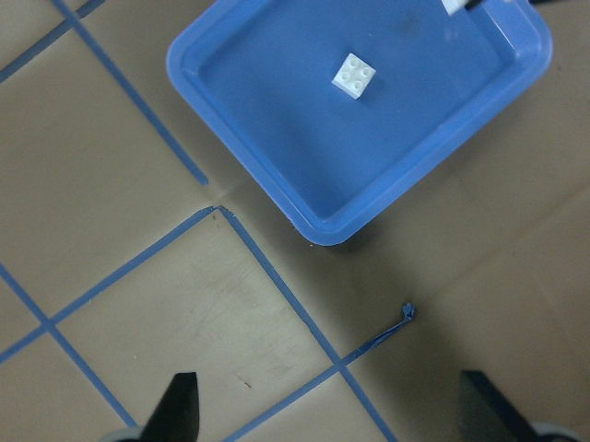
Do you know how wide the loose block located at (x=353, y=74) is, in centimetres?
about 3 cm

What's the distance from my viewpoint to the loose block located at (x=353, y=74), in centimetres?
about 45 cm

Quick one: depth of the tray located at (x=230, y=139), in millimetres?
about 431 mm

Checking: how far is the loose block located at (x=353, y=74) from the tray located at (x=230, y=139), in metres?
about 0.15 m

